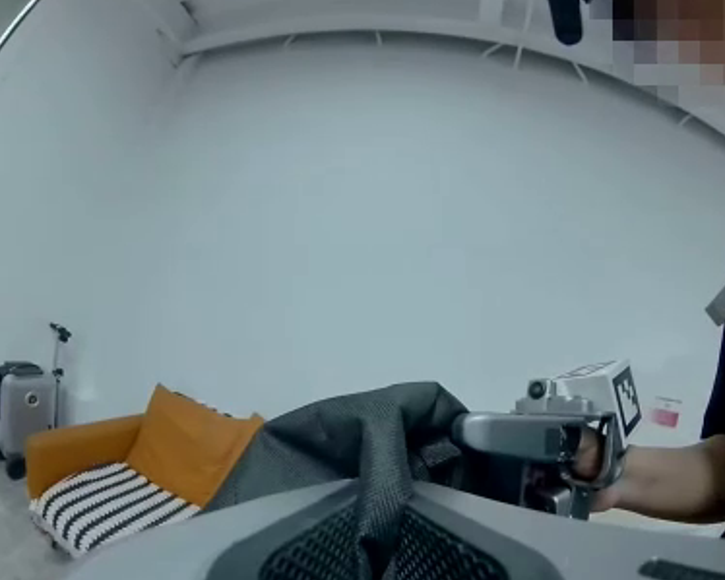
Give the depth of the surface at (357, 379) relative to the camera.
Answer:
Its depth is about 1.06m.
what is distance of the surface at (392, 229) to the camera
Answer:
Somewhere near 1.16m.
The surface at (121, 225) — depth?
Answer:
Estimated at 1.50m.
